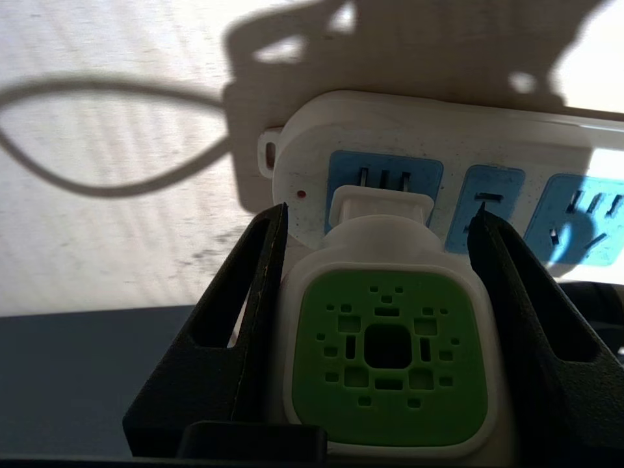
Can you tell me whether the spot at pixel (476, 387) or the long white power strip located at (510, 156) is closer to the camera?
the spot at pixel (476, 387)

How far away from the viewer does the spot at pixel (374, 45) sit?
roughly 14.2 cm

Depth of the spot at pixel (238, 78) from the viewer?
roughly 15.4 cm

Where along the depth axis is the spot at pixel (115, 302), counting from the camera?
roughly 24.3 cm

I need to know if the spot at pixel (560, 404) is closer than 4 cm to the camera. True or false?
false

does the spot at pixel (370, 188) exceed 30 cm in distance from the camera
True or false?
false

